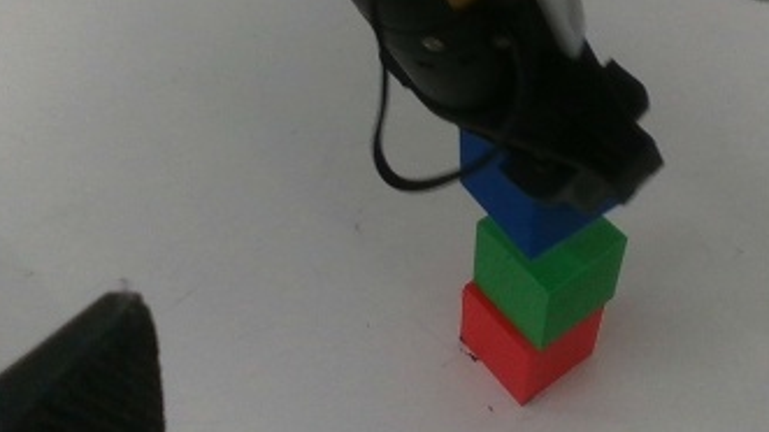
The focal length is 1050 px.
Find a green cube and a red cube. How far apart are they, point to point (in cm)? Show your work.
Green cube: pixel (547, 291), depth ≈ 45.6 cm
Red cube: pixel (526, 365), depth ≈ 50.6 cm
Offset across the image ≈ 4.5 cm
Depth offset = 50.6 - 45.6 = 5.0 cm
Total distance = sqrt(offset across the image^2 + depth offset^2) = sqrt(4.5^2 + 5.0^2) = 6.7 cm
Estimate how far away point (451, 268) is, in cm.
58.5
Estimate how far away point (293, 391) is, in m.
0.537
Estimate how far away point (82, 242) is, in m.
0.594
